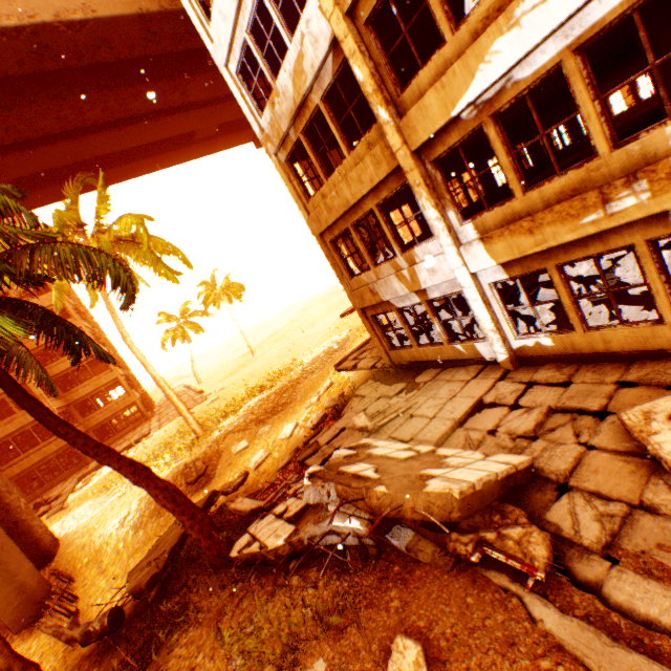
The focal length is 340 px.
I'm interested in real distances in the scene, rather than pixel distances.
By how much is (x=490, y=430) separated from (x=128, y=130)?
22.5m

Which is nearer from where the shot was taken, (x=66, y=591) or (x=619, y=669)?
(x=619, y=669)

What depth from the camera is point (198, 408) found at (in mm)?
27000

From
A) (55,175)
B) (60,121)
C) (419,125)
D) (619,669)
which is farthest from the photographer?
(55,175)

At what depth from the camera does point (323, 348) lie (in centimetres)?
2452

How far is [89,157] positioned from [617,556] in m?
25.5

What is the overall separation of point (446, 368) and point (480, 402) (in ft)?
9.27

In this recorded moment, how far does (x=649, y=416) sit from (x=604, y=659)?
10.2ft

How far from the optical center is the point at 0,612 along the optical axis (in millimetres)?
12141

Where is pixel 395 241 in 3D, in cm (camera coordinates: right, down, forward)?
(169, -264, 942)

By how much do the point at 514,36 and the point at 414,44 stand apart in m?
6.62

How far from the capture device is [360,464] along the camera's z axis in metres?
5.59

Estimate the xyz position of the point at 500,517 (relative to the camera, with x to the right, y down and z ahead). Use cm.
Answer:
(223, 246, 454)

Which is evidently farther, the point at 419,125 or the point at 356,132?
the point at 356,132

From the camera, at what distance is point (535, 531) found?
4188 millimetres

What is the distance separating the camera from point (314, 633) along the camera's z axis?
14.0ft

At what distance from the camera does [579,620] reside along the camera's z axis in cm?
332

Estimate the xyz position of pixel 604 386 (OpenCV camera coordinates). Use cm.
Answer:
(493, 93, 614)

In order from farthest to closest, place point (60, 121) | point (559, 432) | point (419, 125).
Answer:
point (60, 121), point (419, 125), point (559, 432)

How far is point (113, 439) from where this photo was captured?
33656mm

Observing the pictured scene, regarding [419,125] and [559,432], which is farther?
[419,125]

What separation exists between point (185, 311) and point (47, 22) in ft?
113

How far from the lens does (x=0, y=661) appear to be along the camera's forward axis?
4.59 metres
